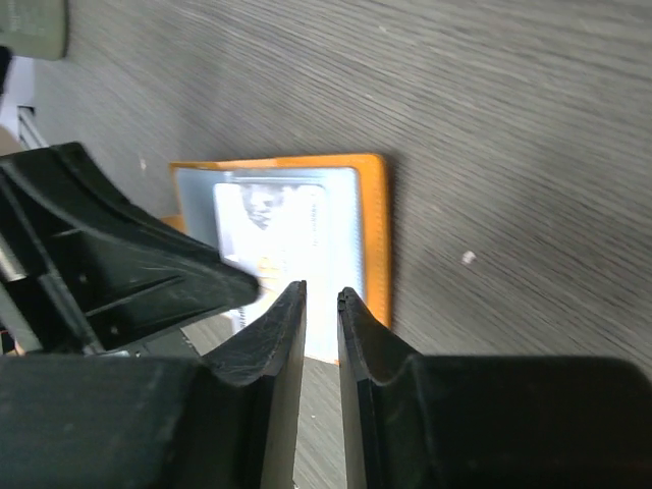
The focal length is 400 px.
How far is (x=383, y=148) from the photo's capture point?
0.543ft

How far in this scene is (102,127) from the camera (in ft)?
1.216

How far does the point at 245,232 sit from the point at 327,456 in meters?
0.135

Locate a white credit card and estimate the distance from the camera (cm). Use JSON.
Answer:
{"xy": [275, 219], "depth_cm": 18.4}

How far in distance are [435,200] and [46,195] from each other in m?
0.161

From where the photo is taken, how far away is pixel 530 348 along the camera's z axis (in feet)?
0.453

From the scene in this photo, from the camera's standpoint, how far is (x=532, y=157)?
5.03 inches

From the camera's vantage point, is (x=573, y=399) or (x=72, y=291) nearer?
(x=573, y=399)

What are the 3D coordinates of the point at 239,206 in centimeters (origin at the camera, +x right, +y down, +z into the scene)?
(-4.1, -1.8, 18.7)

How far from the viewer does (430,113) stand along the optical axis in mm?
149

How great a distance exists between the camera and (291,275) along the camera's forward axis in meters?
0.190

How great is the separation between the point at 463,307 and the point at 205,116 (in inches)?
7.59

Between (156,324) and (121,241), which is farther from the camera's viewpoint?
(156,324)

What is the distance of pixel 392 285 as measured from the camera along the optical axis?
17.3cm

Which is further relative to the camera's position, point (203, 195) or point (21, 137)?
point (21, 137)

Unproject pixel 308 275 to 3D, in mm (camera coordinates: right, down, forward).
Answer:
(-9, 15, 187)

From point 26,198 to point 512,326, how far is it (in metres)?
0.202

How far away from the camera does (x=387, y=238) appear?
0.165 meters
